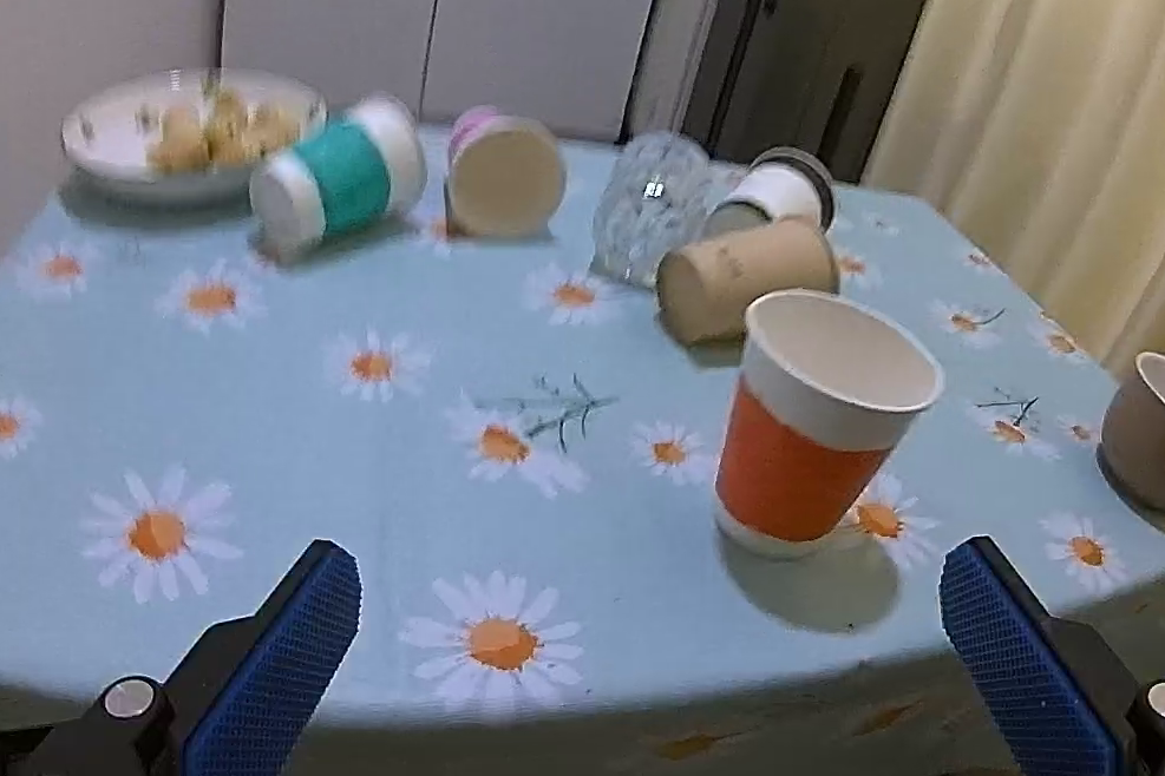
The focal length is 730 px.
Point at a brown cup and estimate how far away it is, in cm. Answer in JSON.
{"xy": [707, 283], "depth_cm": 37.9}
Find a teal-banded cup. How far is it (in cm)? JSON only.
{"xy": [353, 176], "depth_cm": 38.0}
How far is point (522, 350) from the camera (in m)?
0.366
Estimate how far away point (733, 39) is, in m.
1.366
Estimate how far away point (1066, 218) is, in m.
1.095
